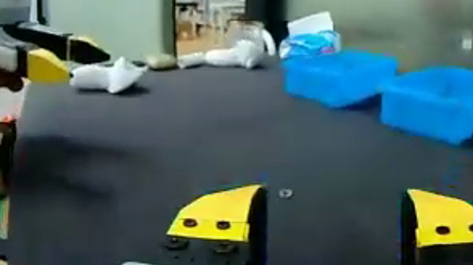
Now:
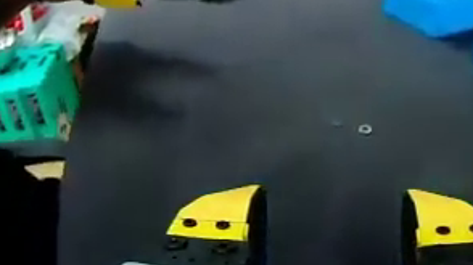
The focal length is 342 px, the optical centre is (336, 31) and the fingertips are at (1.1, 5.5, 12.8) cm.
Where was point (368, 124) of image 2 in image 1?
[288, 188]
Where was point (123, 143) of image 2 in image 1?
[59, 222]
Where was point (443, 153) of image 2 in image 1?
[365, 202]
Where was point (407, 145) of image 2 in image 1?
[330, 200]
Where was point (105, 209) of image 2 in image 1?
out of view
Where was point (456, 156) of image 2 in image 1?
[378, 202]
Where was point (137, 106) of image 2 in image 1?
[68, 189]
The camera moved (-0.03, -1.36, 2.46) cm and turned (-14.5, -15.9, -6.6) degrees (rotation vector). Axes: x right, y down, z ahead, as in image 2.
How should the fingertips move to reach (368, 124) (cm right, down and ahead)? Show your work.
In image 1: (288, 188)
Lens distortion: too large to triangulate
Estimated depth ≈ 25.7 cm
Right of the camera ≈ 2.5 cm
Down from the camera ≈ 7.3 cm
From the fingertips = (right, down, depth) − fingertips = (2.5, 7.3, 25.7) − (1.1, 5.5, 12.8) = (1.4, 1.8, 12.9) cm
Between the fingers? no
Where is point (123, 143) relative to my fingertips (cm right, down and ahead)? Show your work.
In image 1: (59, 222)
Lens distortion: too large to triangulate
Estimated depth ≈ 20.0 cm
Right of the camera ≈ -15.3 cm
Down from the camera ≈ 8.1 cm
From the fingertips = (right, down, depth) − fingertips = (-15.3, 8.1, 20.0) − (1.1, 5.5, 12.8) = (-16.4, 2.6, 7.2) cm
Between the fingers? no
